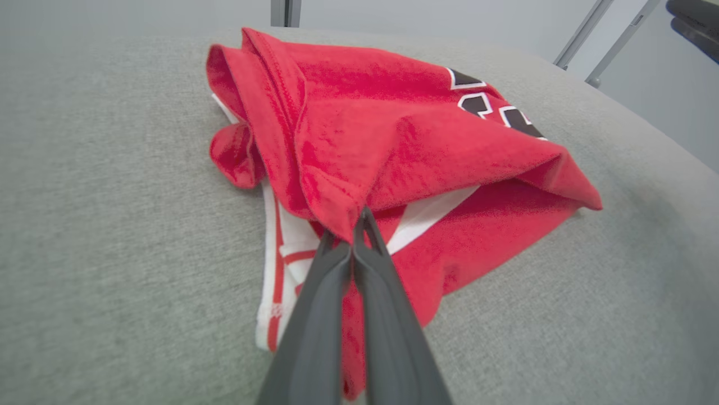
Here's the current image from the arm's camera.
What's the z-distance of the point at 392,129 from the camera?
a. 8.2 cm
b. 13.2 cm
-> b
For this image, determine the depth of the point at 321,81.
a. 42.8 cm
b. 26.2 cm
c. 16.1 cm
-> c
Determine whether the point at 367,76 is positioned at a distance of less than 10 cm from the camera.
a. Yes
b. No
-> b
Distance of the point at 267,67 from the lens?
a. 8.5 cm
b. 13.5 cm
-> b
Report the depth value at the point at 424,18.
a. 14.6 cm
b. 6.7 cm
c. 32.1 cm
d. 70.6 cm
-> d
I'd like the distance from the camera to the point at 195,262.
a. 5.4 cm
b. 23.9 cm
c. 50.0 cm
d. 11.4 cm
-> d
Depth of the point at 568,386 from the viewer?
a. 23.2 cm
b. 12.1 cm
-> b
